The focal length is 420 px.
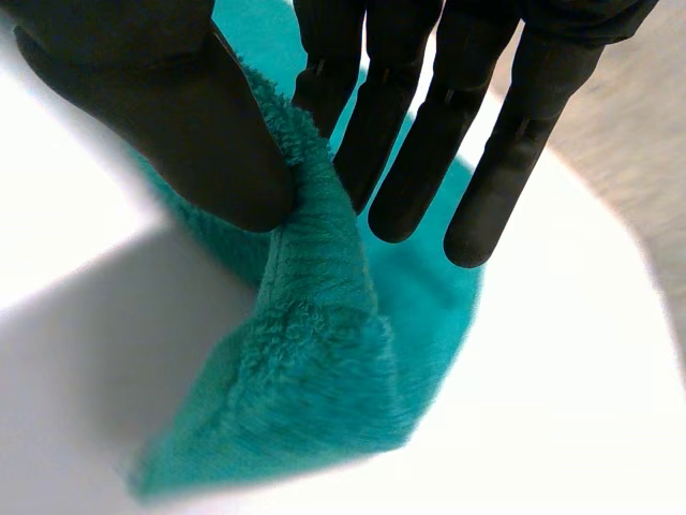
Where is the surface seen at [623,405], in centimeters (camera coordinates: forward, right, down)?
(29.3, 19.9, 10.6)

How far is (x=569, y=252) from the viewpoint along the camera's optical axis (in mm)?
405

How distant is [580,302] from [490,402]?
0.613 ft

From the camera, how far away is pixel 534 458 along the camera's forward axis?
0.212m

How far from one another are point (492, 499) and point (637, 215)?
0.663 metres

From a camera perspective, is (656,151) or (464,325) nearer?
(464,325)

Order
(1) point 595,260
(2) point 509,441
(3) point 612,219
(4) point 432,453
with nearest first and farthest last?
(4) point 432,453 → (2) point 509,441 → (1) point 595,260 → (3) point 612,219

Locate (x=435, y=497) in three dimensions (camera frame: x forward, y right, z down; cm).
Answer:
(16.7, 3.8, 9.7)

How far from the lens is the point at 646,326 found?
40.9cm

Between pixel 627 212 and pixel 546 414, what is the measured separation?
0.582 metres

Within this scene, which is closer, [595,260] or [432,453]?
[432,453]

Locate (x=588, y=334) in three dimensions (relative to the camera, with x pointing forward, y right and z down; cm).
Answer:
(32.7, 19.5, 6.2)

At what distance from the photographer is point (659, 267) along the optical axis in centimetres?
69.1

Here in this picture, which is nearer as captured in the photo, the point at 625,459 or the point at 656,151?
the point at 625,459

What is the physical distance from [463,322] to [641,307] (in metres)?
0.307

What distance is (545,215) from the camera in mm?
428

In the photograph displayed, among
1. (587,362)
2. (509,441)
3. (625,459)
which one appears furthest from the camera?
(587,362)

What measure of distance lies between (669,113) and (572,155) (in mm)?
130

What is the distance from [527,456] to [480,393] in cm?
3.7

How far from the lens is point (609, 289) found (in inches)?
16.07

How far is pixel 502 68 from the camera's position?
0.670 m

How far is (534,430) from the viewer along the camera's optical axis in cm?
22.4

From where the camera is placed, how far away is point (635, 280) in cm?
47.3
